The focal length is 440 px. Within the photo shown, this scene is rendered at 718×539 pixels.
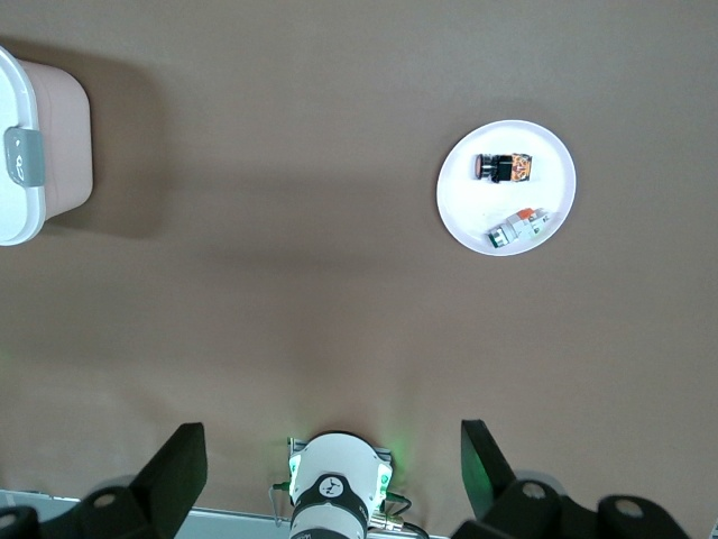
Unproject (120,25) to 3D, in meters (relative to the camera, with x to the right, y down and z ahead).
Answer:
(-0.326, -0.332, 0.581)

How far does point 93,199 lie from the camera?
2.194ft

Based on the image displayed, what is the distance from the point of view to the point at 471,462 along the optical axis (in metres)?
0.14

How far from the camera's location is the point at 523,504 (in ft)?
0.33

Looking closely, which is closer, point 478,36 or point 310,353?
point 478,36

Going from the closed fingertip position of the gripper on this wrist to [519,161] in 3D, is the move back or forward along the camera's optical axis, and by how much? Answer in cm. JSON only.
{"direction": "forward", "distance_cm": 40.4}

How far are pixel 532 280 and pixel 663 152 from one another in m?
0.24

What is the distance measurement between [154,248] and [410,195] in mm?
410

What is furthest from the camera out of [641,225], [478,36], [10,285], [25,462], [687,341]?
[25,462]

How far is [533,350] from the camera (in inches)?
26.87

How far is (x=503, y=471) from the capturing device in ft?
0.38

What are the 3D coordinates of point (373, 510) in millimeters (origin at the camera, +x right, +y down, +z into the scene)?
(19, 389, 701)

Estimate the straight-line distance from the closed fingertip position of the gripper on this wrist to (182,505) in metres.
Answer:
0.06

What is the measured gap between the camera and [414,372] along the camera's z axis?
28.20 inches

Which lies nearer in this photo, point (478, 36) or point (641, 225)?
point (478, 36)

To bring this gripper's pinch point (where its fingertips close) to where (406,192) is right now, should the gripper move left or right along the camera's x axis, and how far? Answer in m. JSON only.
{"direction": "right", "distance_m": 0.075}

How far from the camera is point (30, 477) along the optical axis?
2.917ft

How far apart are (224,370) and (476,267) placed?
45.6 centimetres

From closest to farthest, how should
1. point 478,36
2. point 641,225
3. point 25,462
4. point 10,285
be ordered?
point 478,36 < point 641,225 < point 10,285 < point 25,462

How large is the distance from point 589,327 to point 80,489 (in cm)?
102.4

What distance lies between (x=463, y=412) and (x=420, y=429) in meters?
0.08

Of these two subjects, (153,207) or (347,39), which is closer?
(347,39)

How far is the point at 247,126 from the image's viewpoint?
61.0 cm

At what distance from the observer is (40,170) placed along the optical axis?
0.51 m

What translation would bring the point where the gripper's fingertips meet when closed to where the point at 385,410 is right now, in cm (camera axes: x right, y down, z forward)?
(5.2, 18.0, 58.3)

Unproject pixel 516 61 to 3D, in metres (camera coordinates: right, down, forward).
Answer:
(0.198, -0.268, 0.550)

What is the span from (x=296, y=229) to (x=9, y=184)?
1.158ft
